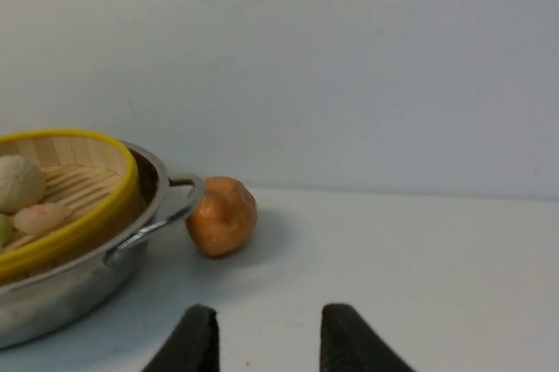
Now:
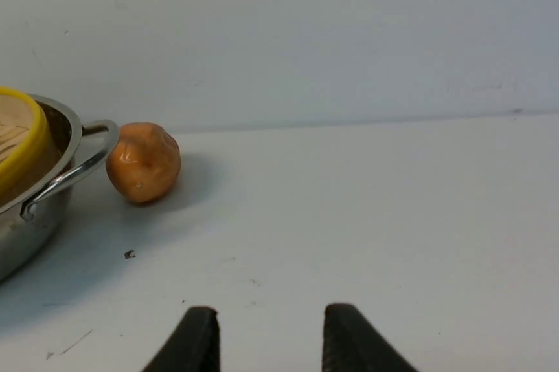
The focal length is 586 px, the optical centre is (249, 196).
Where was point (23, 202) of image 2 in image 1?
[108, 250]
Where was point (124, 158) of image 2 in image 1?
[204, 212]
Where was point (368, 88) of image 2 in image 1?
[454, 162]
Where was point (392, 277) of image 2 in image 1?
[469, 368]
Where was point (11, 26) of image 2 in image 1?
[111, 74]
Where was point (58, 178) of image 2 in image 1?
[143, 229]
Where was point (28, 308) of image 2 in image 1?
[97, 353]
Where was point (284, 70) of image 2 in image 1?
[368, 137]
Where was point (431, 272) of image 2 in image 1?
[512, 367]
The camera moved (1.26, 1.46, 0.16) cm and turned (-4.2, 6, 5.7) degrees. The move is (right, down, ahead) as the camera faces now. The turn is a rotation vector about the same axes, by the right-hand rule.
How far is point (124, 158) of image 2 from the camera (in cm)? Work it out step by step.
Match in image 1: (204, 212)
Lens distortion: small
With the camera's turn undone = (204, 212) rotated by (4.2, -6, -5.7) degrees = (141, 177)
Parallax in y = 177 - 158 = 19 px
Pixels from centre = 177 - 196 = -19 px
Depth = (focal length * move down - pixels from centre * move ahead) / parallax = (586 * 1.46 - (-19) * 0.16) / 19 = (855.56 - (-3.04)) / 19 = 858.6 / 19 = 45.2 cm
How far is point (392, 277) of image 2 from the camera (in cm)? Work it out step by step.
Match in image 1: (469, 368)
Lens distortion: small
With the camera's turn undone = (469, 368) rotated by (4.2, -6, -5.7) degrees = (411, 299)
Parallax in y = 299 - 277 = 22 px
Pixels from centre = 299 - 196 = 103 px
Depth = (focal length * move down - pixels from centre * move ahead) / parallax = (586 * 1.46 - 103 * 0.16) / 22 = (855.56 - 16.48) / 22 = 839.08 / 22 = 38.1 cm
